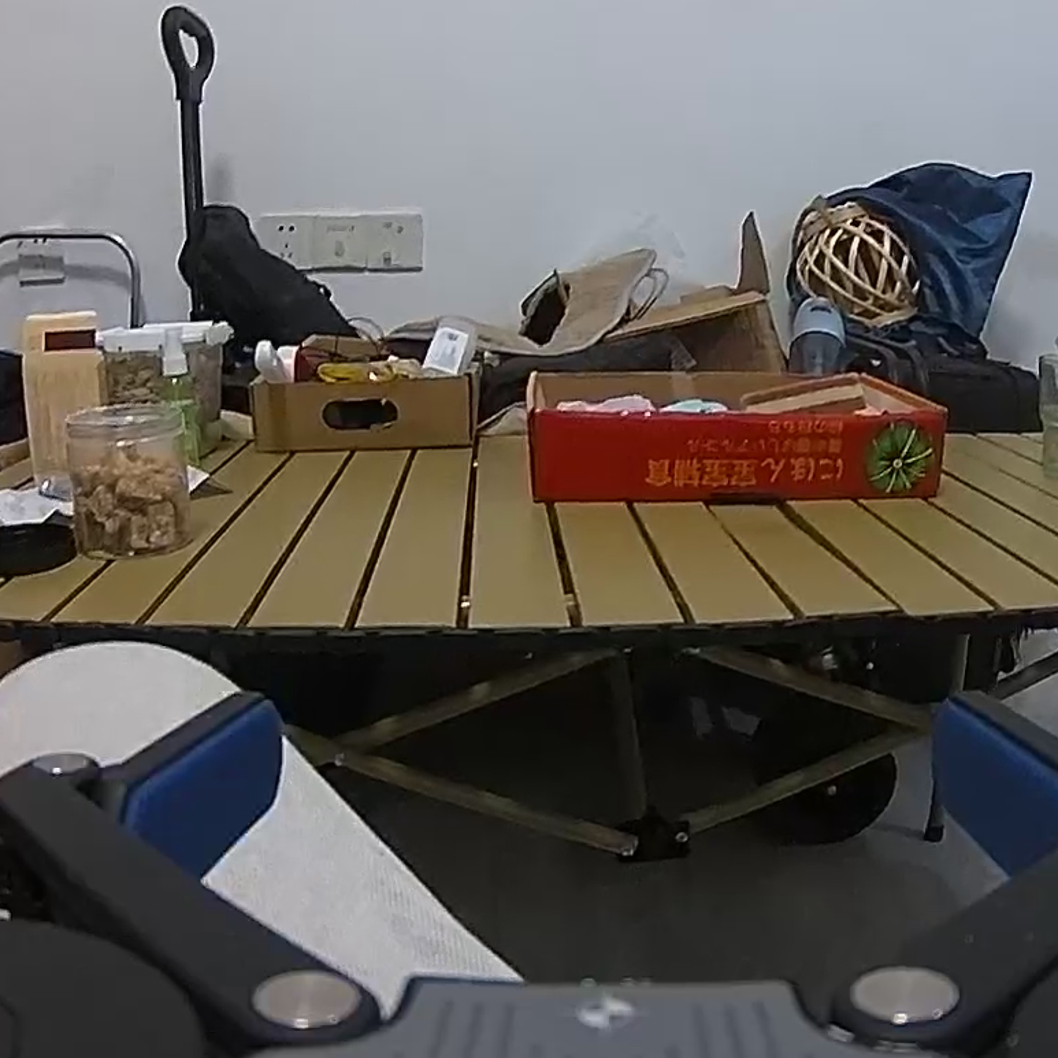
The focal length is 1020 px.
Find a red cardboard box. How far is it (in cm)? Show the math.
Position in the image: (738, 459)
Endpoints: (527, 438), (946, 435)
Apparent size = sqrt((946 - 527)^2 + (438 - 435)^2) = 419 px
Physical size ≈ 32.8 cm
Depth = focal length * physical size / apparent size = 1020 * 32.8 / 419 = 79.8 cm
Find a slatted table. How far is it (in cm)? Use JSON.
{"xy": [622, 552], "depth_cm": 65.8}
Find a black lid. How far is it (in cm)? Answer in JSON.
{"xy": [15, 548], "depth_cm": 59.0}
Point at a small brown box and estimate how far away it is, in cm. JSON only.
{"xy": [364, 411], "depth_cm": 96.4}
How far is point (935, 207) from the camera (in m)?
1.46
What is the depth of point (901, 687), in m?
0.66
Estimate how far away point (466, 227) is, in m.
1.55
